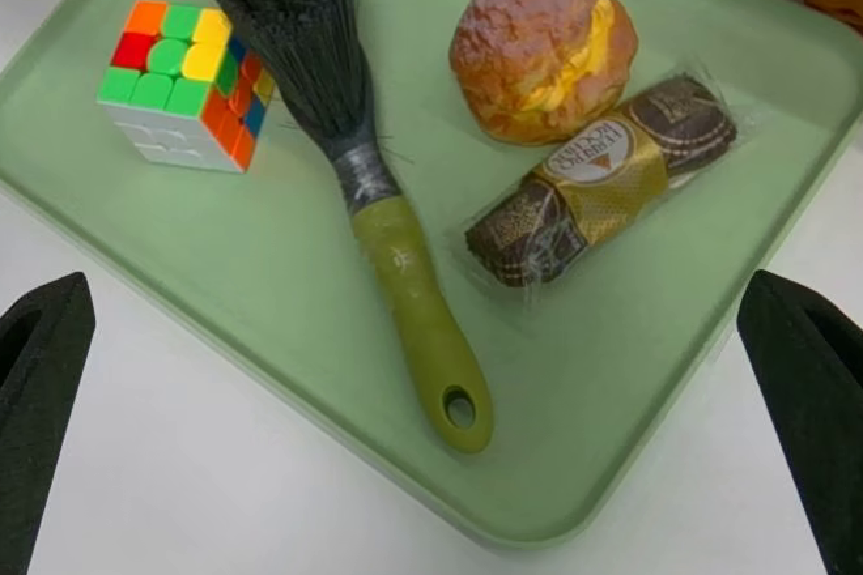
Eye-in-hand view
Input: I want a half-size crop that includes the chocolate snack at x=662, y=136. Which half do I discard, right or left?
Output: left
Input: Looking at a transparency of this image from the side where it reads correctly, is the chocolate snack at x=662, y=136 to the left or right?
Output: right
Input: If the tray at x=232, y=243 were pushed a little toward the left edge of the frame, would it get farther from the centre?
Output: yes
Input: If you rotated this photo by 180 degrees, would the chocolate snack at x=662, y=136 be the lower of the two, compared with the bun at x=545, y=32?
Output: no
